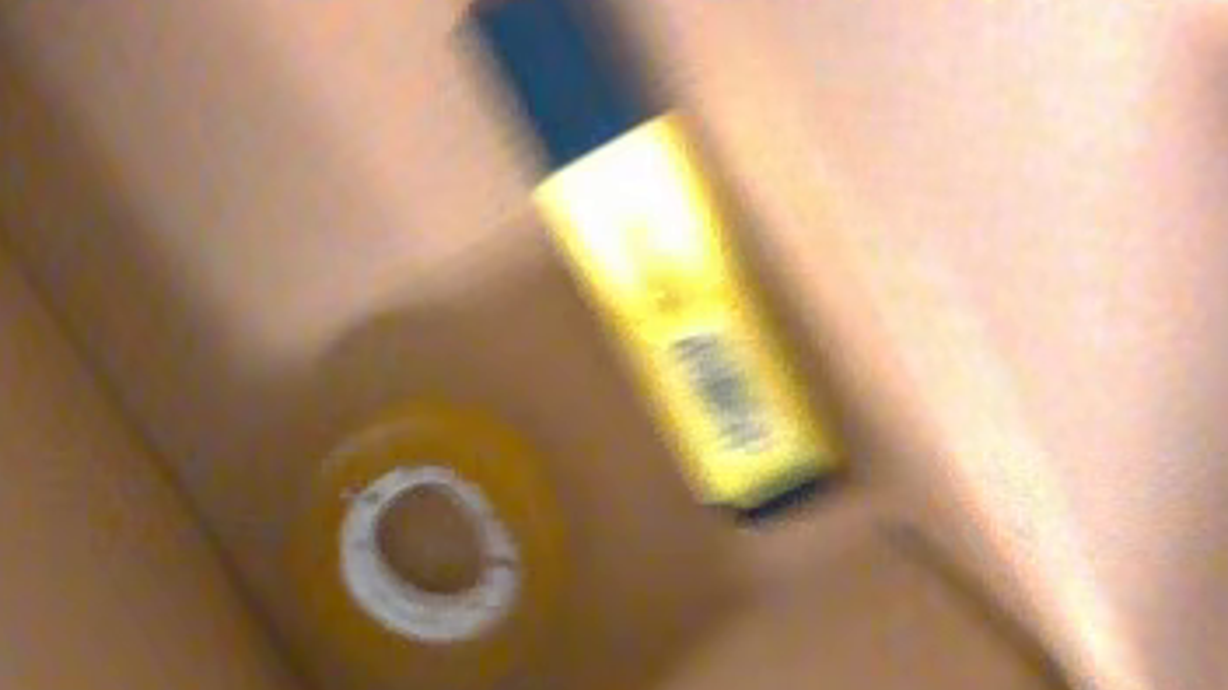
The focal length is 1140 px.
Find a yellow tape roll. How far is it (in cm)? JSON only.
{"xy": [432, 520], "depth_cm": 24.0}
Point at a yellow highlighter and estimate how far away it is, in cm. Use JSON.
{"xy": [627, 204], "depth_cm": 22.0}
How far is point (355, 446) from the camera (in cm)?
23.4
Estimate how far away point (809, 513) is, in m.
0.25
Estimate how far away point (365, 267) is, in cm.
23.2
